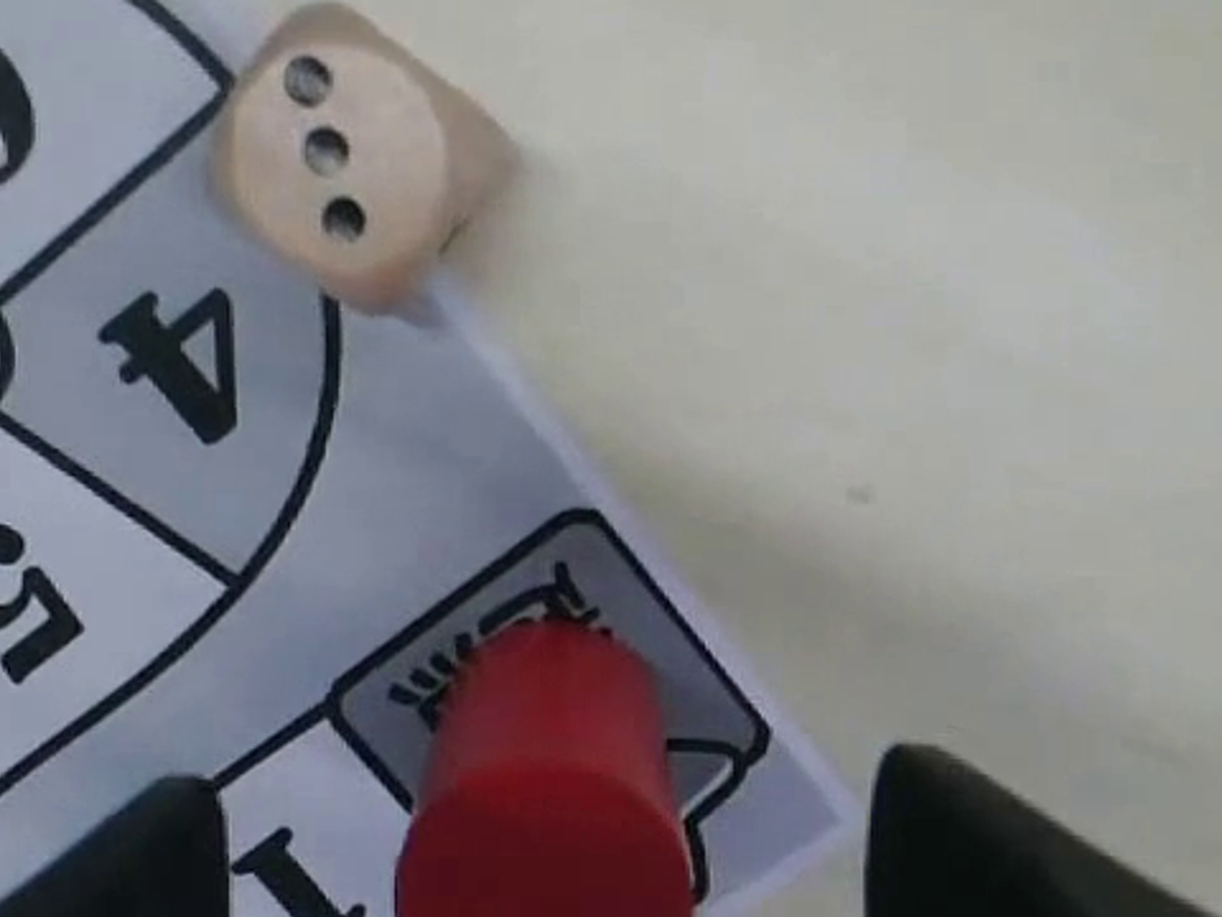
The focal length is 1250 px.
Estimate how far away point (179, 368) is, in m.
0.185
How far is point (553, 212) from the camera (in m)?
0.178
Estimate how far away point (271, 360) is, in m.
0.184
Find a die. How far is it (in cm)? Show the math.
Location: (355, 159)
Endpoints: (243, 76), (451, 235)
Apparent span = √((451 - 243)² + (235 - 76)²) = 262 px
Physical span ≈ 3.0 cm
Distance from the camera = focal length · physical span / apparent span = 1250 · 3.0 / 262 = 14.3 cm
